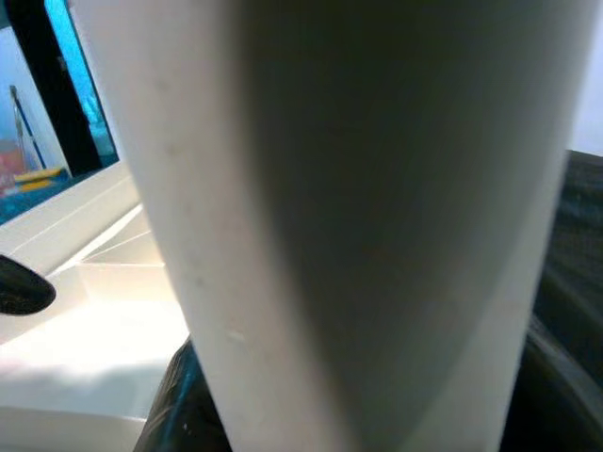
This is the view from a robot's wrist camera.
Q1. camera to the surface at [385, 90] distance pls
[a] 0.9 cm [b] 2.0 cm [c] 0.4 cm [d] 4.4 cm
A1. d

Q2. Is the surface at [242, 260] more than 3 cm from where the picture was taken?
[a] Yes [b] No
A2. a

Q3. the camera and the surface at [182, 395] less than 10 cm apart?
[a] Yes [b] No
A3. a

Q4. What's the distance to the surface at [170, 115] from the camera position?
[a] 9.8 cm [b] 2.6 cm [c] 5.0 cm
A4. c

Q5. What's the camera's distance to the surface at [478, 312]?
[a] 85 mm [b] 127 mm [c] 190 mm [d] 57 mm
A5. d

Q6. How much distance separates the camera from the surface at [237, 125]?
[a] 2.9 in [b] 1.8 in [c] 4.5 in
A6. b

